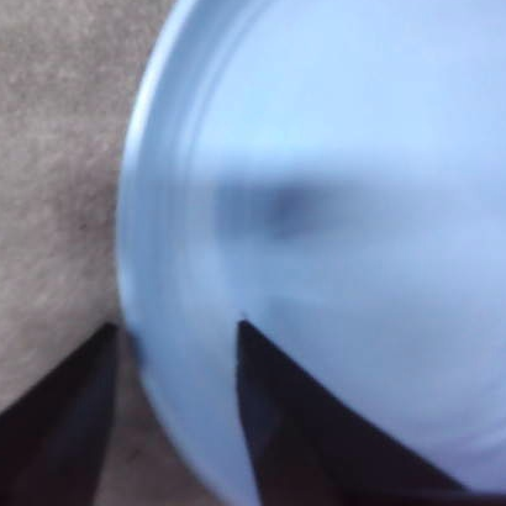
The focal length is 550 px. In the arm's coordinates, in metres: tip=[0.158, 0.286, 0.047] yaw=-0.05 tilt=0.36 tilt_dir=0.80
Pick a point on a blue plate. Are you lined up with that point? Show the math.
Blue plate: pixel (363, 161)
Where the gripper would land: (169, 327)
Error right in the picture ≈ 0.055 m
Error up in the picture ≈ 0.041 m
Picture right, in the arm's axes = (cos(yaw), sin(yaw)) = (cos(-0.05), sin(-0.05)) = (0.999, -0.050)
Picture up, in the arm's axes = (-sin(yaw), cos(yaw)) = (0.050, 0.999)
Move = error right × picture right + error up × picture up = 0.055 × (0.999, -0.050) + 0.041 × (0.050, 0.999) = (0.057, 0.038) m
Target = tip + move = (0.158, 0.286) + (0.057, 0.038) = (0.215, 0.324) m
Length of the move = √(0.057² + 0.038²) = 0.069 m
Lined up (within 0.02 m)? 0.069 ≥ 0.02, so no
